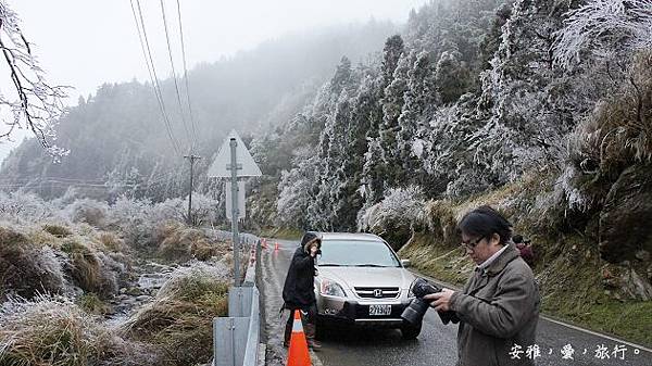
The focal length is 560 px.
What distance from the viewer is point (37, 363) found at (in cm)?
705

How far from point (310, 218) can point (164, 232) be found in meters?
20.8

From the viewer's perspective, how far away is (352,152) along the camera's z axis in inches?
1843

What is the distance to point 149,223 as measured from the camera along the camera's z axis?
136ft

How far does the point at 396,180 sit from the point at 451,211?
578 inches

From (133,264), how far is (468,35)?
1617 inches

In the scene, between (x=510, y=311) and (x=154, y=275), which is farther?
(x=154, y=275)

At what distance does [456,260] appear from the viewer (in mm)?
18562

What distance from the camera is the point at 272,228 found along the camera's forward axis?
79188 millimetres

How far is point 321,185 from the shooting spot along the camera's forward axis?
54.1 metres

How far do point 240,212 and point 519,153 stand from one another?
10952mm

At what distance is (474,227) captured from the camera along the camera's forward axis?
279 centimetres

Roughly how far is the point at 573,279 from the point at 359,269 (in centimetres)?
539

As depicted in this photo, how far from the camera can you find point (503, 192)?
19188mm

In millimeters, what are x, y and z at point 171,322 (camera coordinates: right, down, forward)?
(-2544, 2285, 9188)

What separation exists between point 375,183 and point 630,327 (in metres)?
29.7

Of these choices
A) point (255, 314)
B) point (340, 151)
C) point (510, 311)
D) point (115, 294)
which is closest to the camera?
point (510, 311)

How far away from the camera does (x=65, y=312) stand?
25.8ft

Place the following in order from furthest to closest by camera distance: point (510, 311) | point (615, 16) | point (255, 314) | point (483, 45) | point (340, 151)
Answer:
point (340, 151), point (483, 45), point (615, 16), point (255, 314), point (510, 311)

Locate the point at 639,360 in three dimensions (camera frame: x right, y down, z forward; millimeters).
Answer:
(3998, 2259, 7133)

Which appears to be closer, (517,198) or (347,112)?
(517,198)

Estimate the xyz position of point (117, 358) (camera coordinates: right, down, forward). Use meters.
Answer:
(-2.92, 2.47, 7.85)

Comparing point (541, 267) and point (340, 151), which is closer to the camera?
point (541, 267)
